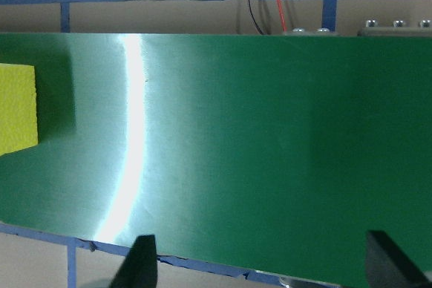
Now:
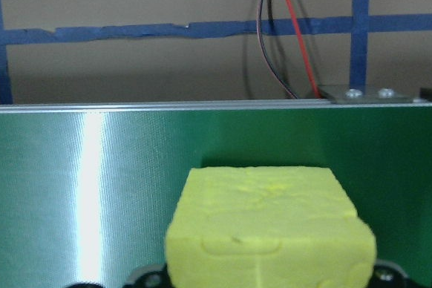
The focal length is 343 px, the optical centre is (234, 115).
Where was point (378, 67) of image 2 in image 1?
[344, 27]
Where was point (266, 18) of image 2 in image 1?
out of view
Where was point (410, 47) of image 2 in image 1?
[371, 12]
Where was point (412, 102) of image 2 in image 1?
[339, 35]
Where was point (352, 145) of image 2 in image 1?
[290, 65]
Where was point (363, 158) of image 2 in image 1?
[298, 75]
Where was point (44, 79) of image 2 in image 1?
[92, 28]
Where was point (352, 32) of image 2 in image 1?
out of view
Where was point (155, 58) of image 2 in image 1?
[172, 15]
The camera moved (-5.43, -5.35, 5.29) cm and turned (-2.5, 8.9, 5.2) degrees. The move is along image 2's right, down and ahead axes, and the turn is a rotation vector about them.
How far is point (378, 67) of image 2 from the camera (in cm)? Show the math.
Match in image 1: (344, 27)
Lens distortion: small
With the camera's turn undone = (344, 27) rotated by (2.5, -8.9, -5.2) degrees = (280, 7)
Parallax in x = 280 - 378 = -98 px
Pixels from centre = 280 - 234 = 46 px
Depth = (focal length × move right - pixels from centre × move ahead) / parallax = (343 × (-5.43) - 46 × 5.29) / (-98) = (-1862.49 - 243.34) / (-98) = -2105.83 / (-98) = 21.5 cm
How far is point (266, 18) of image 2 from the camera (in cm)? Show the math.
Match in image 1: out of view, so can't triangulate
Estimated depth ≈ 21.4 cm
